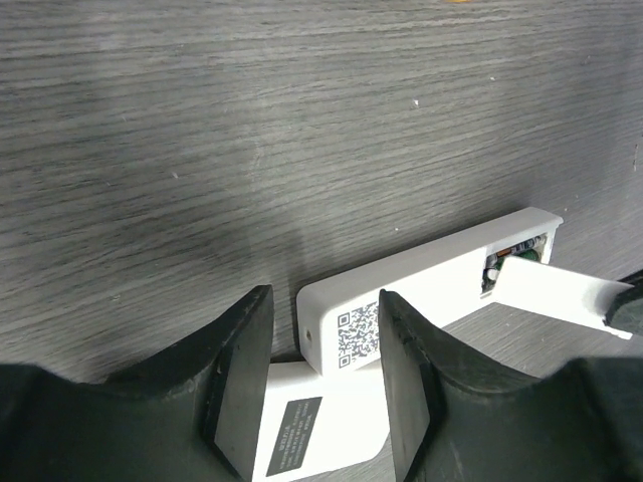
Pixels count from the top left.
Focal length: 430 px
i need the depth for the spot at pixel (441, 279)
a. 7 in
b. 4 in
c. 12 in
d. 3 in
a. 7 in
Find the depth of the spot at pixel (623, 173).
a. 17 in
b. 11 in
b. 11 in
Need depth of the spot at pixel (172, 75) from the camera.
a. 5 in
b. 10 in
a. 5 in
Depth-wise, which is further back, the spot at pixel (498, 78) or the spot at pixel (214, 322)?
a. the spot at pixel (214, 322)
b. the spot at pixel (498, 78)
b. the spot at pixel (498, 78)
